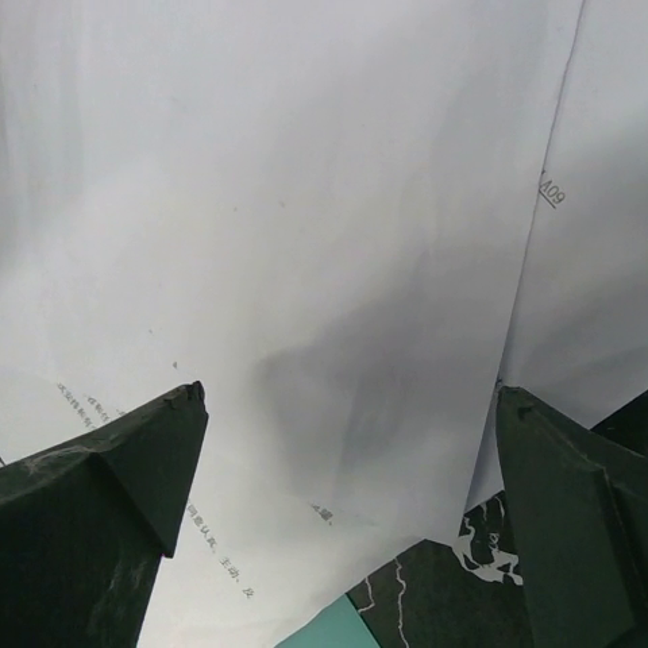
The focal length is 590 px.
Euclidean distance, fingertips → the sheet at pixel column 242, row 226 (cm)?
6.5 cm
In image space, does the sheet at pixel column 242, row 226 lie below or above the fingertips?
above
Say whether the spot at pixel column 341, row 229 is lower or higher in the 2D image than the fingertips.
higher
